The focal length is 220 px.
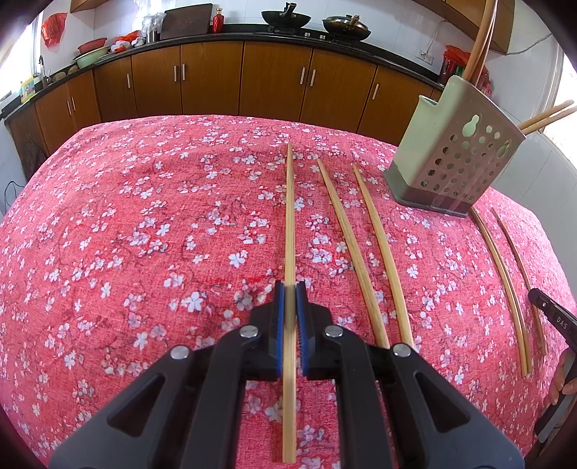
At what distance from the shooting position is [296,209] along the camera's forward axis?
0.175 meters

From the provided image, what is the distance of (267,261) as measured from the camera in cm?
14.1

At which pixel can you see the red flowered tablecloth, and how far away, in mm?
[144, 235], 137 mm

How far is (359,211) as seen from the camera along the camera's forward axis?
0.609 ft

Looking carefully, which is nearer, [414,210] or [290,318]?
[290,318]

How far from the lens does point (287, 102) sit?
3.802ft

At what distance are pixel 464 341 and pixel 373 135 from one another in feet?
4.804

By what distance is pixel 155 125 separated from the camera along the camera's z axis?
245 millimetres

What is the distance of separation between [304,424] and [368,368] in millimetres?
61

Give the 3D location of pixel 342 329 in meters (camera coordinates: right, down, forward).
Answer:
(0.021, 0.036, 0.079)

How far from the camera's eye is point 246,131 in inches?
9.79

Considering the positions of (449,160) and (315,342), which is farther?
(449,160)

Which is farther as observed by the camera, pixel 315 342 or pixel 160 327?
pixel 160 327

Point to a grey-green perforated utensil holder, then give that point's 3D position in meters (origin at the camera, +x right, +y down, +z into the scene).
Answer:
(454, 159), at (0.161, -0.074, 0.159)

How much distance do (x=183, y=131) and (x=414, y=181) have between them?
272mm

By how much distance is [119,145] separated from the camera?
0.675ft

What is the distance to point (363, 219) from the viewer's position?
0.181m

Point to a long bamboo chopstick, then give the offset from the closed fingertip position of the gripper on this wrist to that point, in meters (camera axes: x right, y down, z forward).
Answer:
[289,217], offset (0.002, -0.048, 0.031)

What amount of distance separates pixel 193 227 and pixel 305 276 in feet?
0.279

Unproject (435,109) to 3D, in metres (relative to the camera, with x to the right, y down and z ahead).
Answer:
(0.130, -0.111, 0.139)
